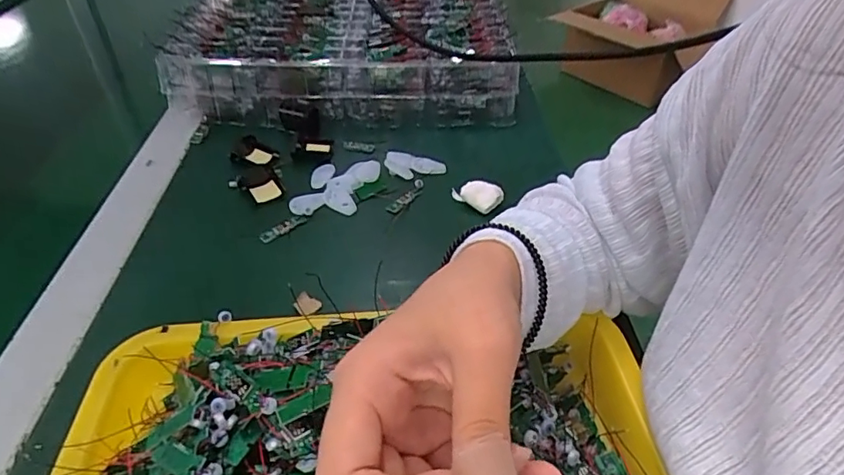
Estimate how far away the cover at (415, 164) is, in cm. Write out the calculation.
Opposite edges: (384, 160), (445, 173)
Real span ≈ 6.4 cm
Apparent span = √((445 - 384)² + (173 - 160)²) = 62 px
Focal length ≈ 530 px
Depth = focal length · real span / apparent span = 530 · 6.4 / 62 = 54.7 cm
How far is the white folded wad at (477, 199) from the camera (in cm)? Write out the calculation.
Opposite edges: (453, 188), (493, 209)
Real span ≈ 4.3 cm
Apparent span = √((493 - 453)² + (209 - 188)²) = 45 px
Depth = focal length · real span / apparent span = 530 · 4.3 / 45 = 50.6 cm
